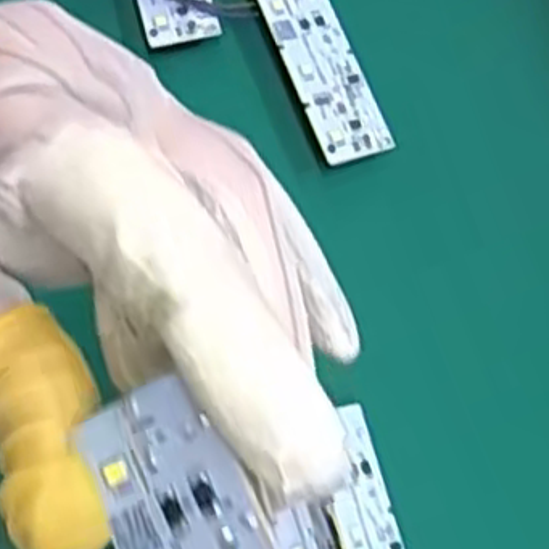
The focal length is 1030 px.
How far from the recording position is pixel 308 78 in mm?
321

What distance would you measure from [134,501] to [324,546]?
0.154 metres

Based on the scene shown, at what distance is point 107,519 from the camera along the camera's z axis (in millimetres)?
156

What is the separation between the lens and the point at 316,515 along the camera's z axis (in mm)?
299

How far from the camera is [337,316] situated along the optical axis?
19.6cm

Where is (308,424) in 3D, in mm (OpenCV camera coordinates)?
(4, 20, 146)

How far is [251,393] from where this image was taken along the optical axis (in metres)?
0.143

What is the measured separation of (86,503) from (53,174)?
4.8 centimetres

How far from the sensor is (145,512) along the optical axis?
0.507 feet

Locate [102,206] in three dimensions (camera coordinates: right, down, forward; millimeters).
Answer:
(-24, -10, 144)

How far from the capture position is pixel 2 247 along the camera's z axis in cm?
16.6

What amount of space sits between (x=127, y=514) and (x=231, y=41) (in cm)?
20.4

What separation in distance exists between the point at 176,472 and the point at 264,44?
0.201m

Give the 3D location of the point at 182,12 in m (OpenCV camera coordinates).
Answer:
(-0.030, -0.085, 0.324)

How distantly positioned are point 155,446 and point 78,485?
0.041ft

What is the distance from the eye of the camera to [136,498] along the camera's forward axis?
0.508ft

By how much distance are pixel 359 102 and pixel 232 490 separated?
19.8 centimetres

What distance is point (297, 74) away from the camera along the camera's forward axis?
0.320 meters
